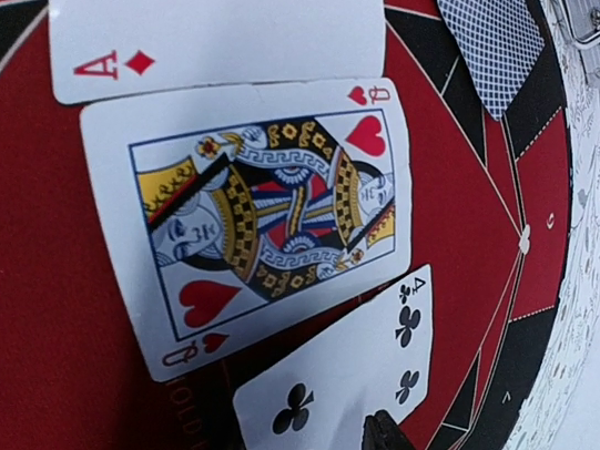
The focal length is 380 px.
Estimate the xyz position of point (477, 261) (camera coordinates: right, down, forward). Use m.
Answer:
(0.076, 0.015, 0.149)

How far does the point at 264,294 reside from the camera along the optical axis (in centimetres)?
8.9

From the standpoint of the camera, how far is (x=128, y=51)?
64 mm

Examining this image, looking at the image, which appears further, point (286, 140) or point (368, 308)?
point (368, 308)

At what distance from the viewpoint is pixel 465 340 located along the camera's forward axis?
0.505ft

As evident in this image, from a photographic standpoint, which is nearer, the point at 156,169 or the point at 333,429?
the point at 156,169

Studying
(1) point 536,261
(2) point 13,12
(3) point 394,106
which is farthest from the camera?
(1) point 536,261

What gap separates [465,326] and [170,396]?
0.414ft

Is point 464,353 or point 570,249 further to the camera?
point 570,249

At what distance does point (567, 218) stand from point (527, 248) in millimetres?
80

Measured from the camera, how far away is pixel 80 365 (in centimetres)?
6.7

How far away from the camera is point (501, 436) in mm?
219

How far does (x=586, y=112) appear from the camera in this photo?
0.804 ft

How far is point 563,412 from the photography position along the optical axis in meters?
0.39

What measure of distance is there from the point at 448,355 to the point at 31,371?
0.15 m

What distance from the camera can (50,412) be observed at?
0.209 ft

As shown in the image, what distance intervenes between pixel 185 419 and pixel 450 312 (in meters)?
0.11

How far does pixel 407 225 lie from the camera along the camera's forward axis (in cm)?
11.5

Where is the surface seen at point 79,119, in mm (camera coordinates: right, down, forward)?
(-42, -21, 62)

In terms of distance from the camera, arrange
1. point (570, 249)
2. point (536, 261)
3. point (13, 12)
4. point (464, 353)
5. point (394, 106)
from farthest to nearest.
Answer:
point (570, 249) → point (536, 261) → point (464, 353) → point (394, 106) → point (13, 12)

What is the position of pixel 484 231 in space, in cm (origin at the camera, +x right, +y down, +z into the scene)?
(7.9, 0.2, 14.9)

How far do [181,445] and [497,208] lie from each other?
15.3 cm

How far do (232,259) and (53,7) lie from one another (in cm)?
6.6
